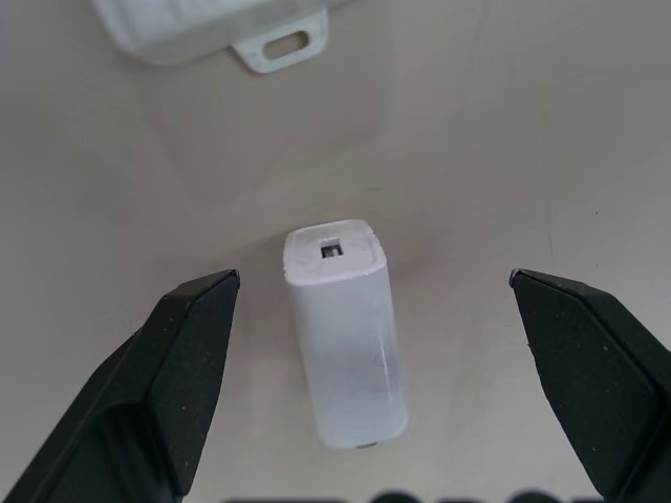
length the small white rectangular plastic charger located at (344, 330) please
(A) 10.6 cm
(B) 5.6 cm
-> (B)
The small white rectangular plastic charger located at (344, 330): how wide?
(A) 2.2 cm
(B) 8.3 cm
(C) 5.3 cm
(D) 3.4 cm
-> (A)
The small white rectangular plastic charger located at (344, 330) is how far from the camera?
(A) 9.1 cm
(B) 13.7 cm
(C) 4.0 cm
(D) 6.0 cm
-> (A)
